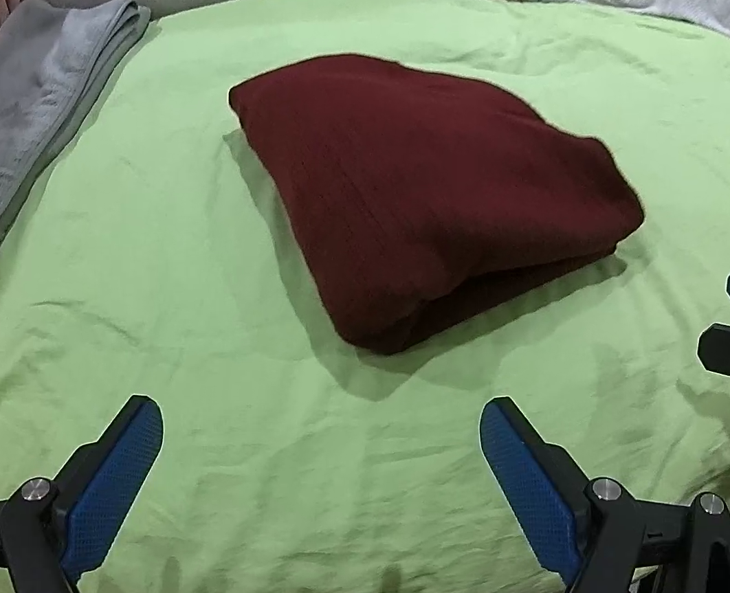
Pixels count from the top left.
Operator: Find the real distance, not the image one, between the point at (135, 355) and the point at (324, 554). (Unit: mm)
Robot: 158 millimeters or so.
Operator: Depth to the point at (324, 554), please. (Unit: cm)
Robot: Close to 17.7 centimeters.
